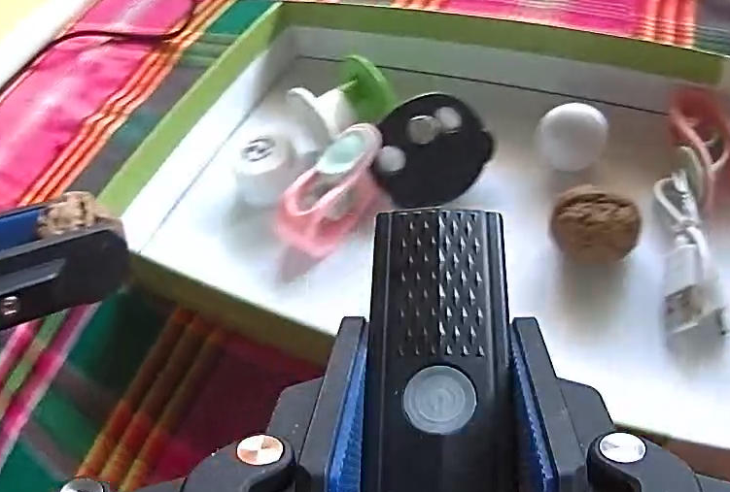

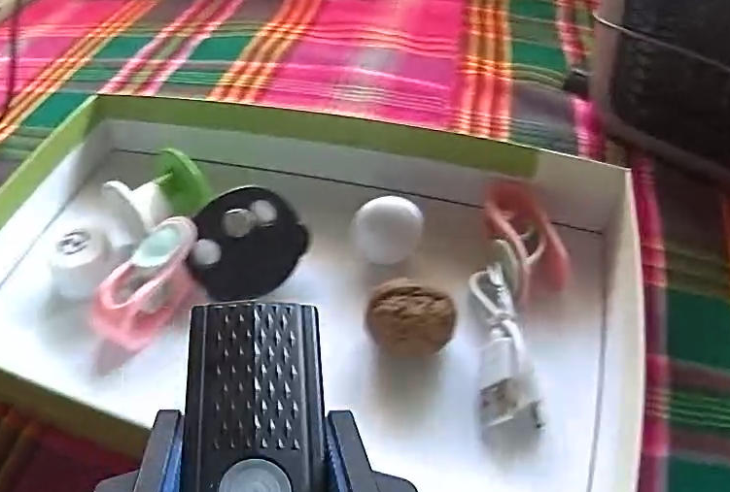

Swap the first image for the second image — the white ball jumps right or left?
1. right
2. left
2
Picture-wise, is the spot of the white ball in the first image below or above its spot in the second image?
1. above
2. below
1
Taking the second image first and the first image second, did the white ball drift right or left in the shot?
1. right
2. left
1
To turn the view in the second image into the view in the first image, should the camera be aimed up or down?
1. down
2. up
1
